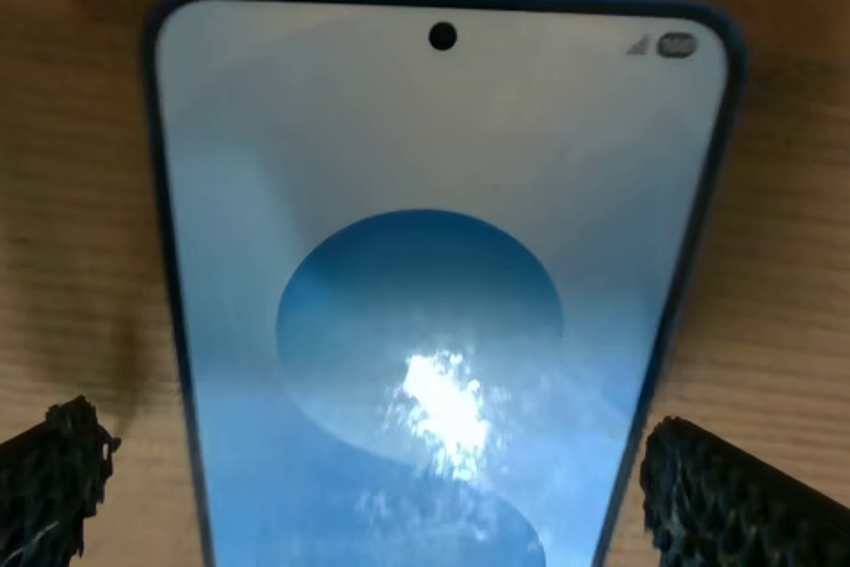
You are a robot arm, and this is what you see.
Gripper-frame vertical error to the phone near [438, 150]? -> up by 0.050 m
